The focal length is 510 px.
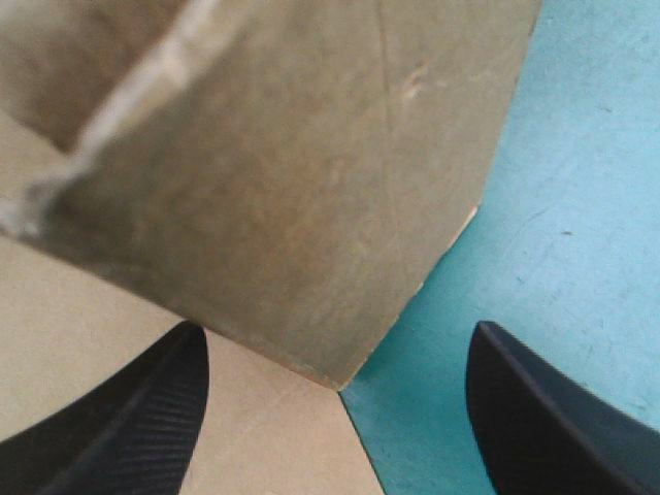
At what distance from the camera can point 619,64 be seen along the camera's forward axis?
22.3 cm

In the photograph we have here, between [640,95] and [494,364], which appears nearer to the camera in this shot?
[494,364]

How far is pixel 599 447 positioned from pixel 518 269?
0.15 meters

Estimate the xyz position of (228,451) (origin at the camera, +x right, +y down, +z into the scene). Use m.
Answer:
(-0.045, 0.102, 0.229)

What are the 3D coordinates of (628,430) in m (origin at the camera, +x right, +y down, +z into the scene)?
(0.044, 0.031, 0.076)

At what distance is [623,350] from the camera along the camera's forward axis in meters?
0.20

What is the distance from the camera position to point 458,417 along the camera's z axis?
20.9cm

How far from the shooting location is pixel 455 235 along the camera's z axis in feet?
0.63

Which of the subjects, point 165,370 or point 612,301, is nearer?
point 165,370

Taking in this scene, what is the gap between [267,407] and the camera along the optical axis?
229 mm

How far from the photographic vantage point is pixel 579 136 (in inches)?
8.69

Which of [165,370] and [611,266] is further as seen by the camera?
[611,266]

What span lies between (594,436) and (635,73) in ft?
0.65

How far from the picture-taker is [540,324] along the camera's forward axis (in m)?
0.21

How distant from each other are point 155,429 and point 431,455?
15.0cm

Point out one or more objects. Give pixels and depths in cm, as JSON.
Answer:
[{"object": "teal-green cover", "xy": [576, 206], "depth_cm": 21.5}]

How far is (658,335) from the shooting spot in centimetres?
19.7

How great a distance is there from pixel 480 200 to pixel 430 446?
0.10 m
